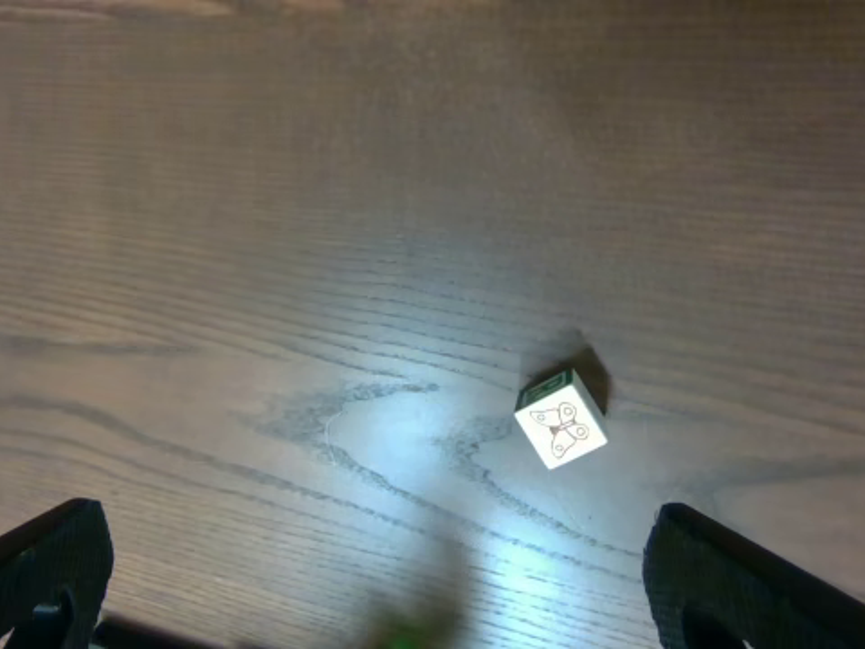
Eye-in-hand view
The forward distance from the fingertips along the approach axis to the block is 14.4 cm.
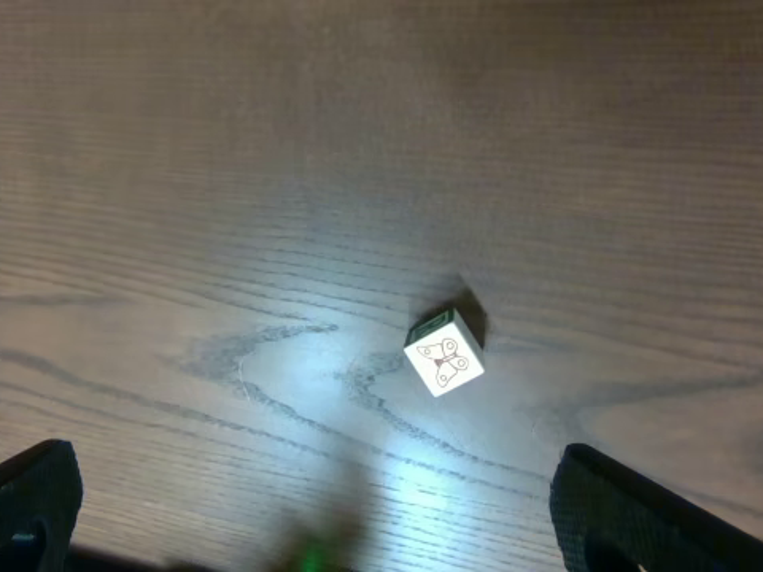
The forward distance from the fingertips along the approach axis to the butterfly block is 14.8 cm.
